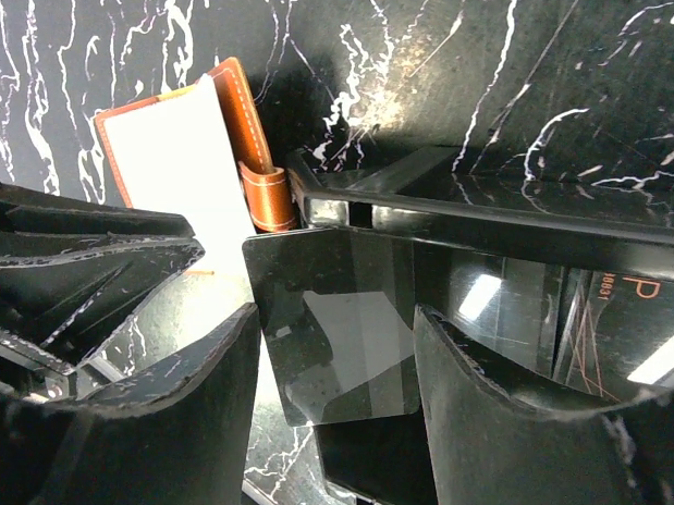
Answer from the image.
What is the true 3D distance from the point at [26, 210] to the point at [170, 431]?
That's roughly 15.6 centimetres.
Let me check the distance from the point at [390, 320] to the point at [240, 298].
Straight line: 13.9 centimetres.
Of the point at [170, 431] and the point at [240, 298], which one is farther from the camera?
Farther: the point at [240, 298]
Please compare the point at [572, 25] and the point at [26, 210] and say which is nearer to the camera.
Pretty sure it's the point at [572, 25].
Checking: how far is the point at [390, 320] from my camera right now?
It's 15.1 centimetres away.
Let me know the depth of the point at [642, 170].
Close to 14.1 centimetres.
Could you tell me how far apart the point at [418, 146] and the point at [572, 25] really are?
~6.5 centimetres
